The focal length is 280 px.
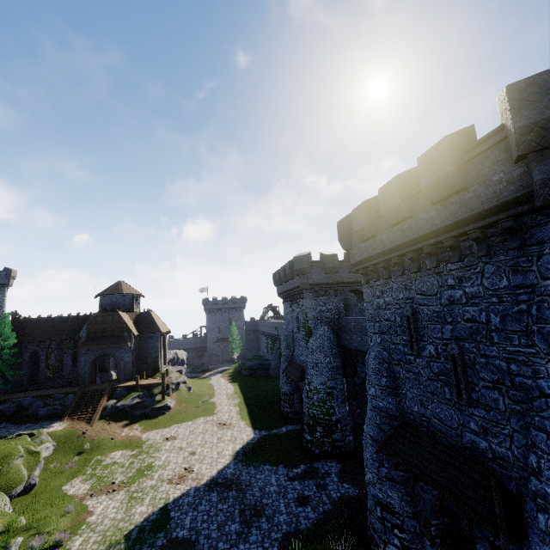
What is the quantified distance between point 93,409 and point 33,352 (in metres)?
14.8

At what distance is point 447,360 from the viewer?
10297 millimetres

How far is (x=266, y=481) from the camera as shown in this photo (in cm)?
1947

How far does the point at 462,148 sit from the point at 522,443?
8993 mm

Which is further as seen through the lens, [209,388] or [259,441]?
[209,388]

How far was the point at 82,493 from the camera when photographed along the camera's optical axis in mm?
18891

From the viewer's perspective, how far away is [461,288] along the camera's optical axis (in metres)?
9.57

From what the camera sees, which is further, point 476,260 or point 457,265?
point 457,265

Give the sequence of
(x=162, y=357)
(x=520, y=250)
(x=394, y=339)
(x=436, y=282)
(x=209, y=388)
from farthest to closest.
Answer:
(x=209, y=388), (x=162, y=357), (x=394, y=339), (x=436, y=282), (x=520, y=250)

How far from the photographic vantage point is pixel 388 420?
527 inches

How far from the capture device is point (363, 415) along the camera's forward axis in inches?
893

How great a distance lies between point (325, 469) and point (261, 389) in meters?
23.1

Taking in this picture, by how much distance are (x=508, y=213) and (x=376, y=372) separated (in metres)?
9.53

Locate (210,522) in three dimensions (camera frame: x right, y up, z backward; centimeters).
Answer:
(-366, -1411, -1570)

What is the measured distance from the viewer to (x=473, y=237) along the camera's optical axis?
8.68 meters

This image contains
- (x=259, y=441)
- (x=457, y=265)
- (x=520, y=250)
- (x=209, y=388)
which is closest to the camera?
(x=520, y=250)

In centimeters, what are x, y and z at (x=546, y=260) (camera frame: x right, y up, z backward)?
(702, 37, -710)

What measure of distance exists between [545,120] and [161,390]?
41.2 meters

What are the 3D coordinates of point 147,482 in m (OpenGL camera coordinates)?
(-9.17, -14.91, -19.75)

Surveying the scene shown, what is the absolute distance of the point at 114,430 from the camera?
2797 centimetres

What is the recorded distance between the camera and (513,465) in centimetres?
810

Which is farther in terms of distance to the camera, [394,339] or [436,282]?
[394,339]

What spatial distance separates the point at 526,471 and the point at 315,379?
17261mm
